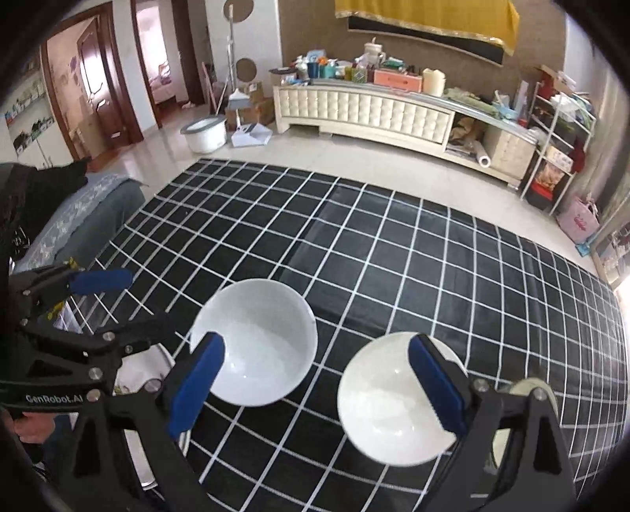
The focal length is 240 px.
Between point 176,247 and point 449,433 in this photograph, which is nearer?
point 449,433

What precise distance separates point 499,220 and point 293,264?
4.015 feet

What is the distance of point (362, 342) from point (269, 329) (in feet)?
0.31

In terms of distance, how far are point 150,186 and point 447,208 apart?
1629 mm

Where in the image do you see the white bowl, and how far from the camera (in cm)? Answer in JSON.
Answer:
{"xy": [256, 339], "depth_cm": 22.3}

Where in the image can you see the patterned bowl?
(526, 388)

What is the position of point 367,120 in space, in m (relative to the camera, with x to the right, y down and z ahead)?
(0.312, -0.896, 1.244)

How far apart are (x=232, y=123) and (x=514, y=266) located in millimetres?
1784

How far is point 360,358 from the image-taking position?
0.18 metres

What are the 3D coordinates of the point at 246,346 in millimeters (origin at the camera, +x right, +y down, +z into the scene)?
(-68, 77, 219)

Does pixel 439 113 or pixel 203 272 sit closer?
pixel 203 272

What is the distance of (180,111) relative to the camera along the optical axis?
96.05 inches

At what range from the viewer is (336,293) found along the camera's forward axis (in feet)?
0.90

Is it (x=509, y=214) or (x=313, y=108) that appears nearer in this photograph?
(x=509, y=214)

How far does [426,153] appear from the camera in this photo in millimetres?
1321

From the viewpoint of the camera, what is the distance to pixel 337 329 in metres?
0.25

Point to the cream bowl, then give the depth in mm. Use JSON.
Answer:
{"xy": [390, 406], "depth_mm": 192}

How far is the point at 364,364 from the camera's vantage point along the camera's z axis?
0.589 ft

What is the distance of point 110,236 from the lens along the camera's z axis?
1.624 ft

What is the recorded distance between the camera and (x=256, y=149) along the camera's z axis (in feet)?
4.52
